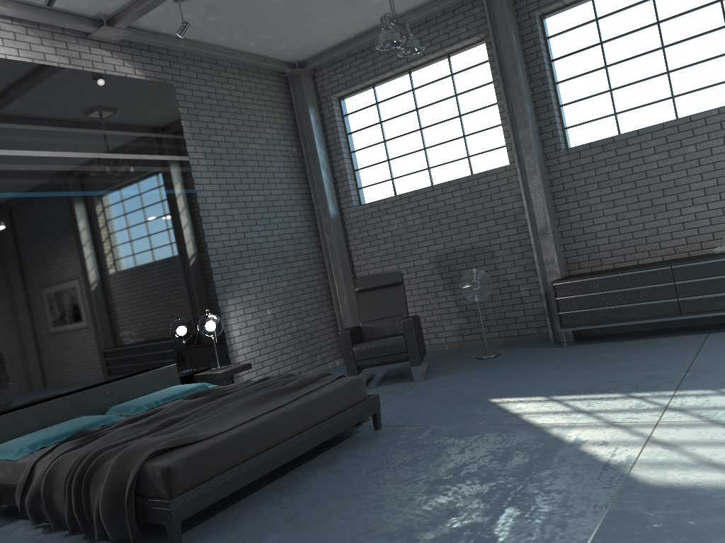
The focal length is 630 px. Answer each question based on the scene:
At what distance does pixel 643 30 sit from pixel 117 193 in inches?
212

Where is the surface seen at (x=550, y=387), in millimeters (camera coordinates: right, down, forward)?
(1463, 906, 4886)

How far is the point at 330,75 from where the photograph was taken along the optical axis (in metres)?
8.26

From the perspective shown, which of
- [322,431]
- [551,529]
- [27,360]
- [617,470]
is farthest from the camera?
[27,360]

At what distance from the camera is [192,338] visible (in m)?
6.30

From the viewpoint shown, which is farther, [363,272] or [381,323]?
[363,272]

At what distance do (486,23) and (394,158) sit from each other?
195 cm

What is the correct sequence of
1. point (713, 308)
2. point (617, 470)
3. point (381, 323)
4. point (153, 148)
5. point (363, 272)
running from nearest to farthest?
point (617, 470), point (713, 308), point (153, 148), point (381, 323), point (363, 272)

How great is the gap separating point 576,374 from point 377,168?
4.11 meters

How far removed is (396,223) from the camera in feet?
26.1

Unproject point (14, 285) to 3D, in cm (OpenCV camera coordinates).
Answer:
(-276, 12, 499)

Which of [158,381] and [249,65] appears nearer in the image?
[158,381]

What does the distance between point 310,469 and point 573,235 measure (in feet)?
13.4

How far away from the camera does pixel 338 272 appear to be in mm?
8306

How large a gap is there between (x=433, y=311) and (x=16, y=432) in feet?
15.5

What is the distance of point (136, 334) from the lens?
5.80 metres

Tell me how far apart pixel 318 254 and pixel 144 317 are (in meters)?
2.94

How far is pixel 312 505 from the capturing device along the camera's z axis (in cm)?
339

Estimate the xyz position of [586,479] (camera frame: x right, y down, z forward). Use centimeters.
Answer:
(107, 100, 301)

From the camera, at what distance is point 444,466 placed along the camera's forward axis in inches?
142

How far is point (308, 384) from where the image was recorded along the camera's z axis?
4639 millimetres

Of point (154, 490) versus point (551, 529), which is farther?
point (154, 490)

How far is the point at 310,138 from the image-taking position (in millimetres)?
8303
